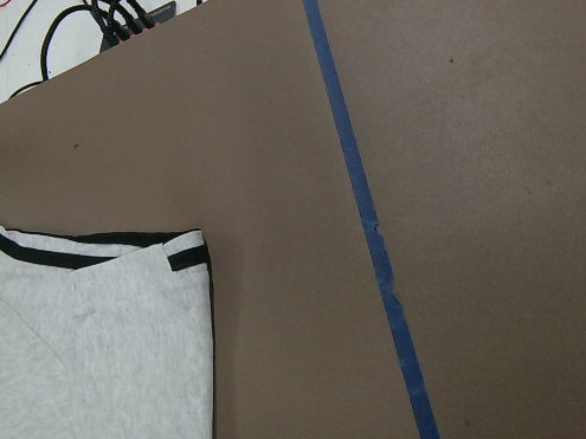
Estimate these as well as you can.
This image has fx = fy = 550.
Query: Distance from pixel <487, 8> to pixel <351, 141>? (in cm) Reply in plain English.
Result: Around 11.9 centimeters.
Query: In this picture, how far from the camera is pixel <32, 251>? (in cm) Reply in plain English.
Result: Its depth is about 42.2 centimeters.
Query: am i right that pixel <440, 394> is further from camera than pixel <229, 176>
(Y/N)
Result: N.
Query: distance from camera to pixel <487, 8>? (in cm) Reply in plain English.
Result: Roughly 35.7 centimeters from the viewpoint.
